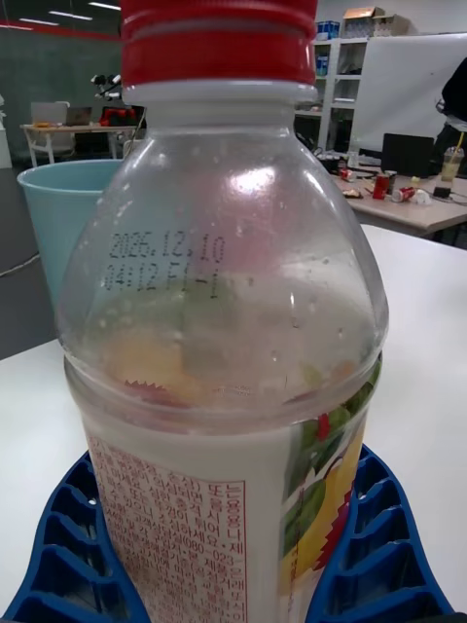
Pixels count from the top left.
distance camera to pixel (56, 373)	0.45m
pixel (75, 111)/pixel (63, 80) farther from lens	pixel (63, 80)
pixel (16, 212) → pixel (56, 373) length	4.02m
